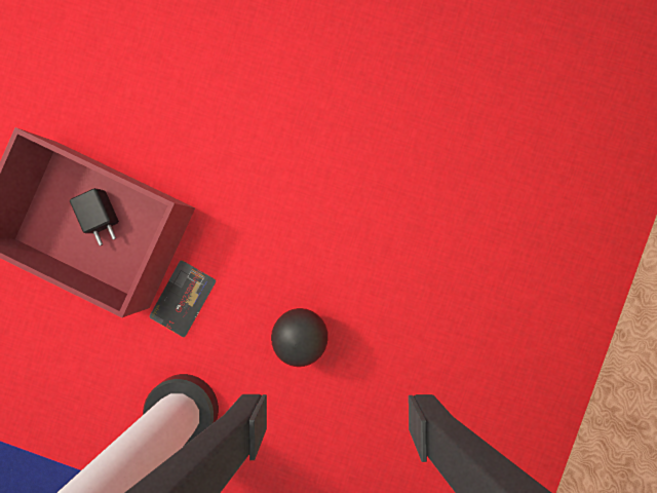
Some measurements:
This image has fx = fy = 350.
For a straight-on approach to the spot at (x=252, y=182), shift the end effector 11cm left and 16cm up.
To reach the card @ (x=182, y=298), the hand has to go left.
The end effector points straight at the plug @ (x=94, y=213) after shifting 29cm left and 11cm up.
Horizontally, the ball @ (x=299, y=337) is offset from the gripper to the left.
The distance from the fingertips to the spot at (x=368, y=451) is 35cm.
The gap from the gripper tips to the spot at (x=369, y=201) is around 32cm.
